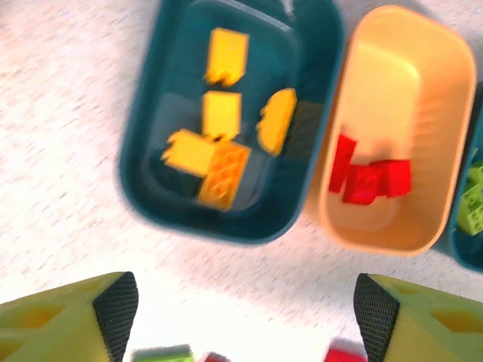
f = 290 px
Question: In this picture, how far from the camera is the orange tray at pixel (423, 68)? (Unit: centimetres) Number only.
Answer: 35.8

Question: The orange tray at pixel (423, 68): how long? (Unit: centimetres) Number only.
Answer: 24.6

